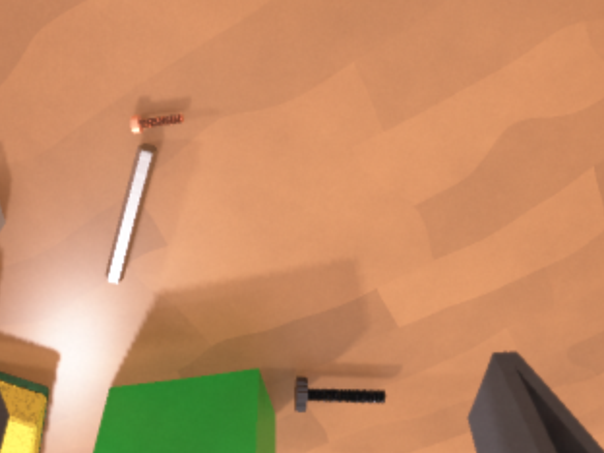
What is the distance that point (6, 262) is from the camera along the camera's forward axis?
288mm

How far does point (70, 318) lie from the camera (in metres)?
0.309

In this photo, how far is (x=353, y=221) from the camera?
0.281 meters

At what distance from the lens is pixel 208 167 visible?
26.3 centimetres

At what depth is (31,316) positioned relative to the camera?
1.011 feet

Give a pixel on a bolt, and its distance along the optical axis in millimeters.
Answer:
(153, 122), 244 millimeters

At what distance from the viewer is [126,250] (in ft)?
0.908

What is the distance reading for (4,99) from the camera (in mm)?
240

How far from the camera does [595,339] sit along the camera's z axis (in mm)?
333
